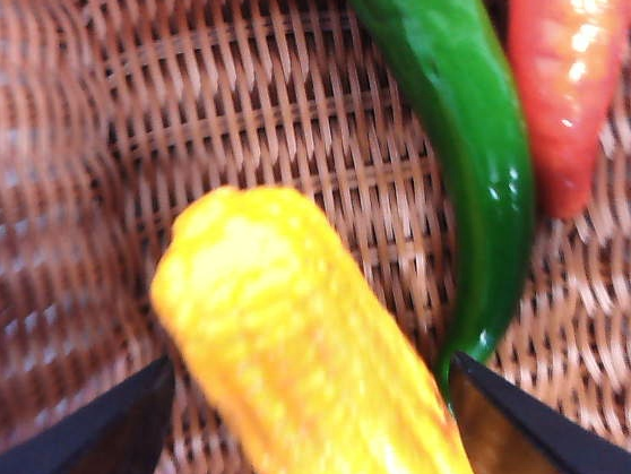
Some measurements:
What distance separates the green pepper at x=464, y=165 from the camera? [centimeters]
=> 13.3
Tell me the distance between the cob at x=305, y=403 and the spot at pixel x=407, y=251. [centimeters]
=> 6.4
Along the viewing direction, how far away is the cob at x=305, y=403? [centimeters]
=> 10.8
For this photo, is the spot at pixel x=138, y=118 or the corn at x=311, y=363 closer to the camera?
=> corn at x=311, y=363
If you measured from the camera, would the spot at pixel x=407, y=251 or the spot at pixel x=544, y=439 be closer?
=> spot at pixel x=544, y=439
The spot at pixel x=141, y=89 is how far from the camera? [centimeters]
=> 15.3
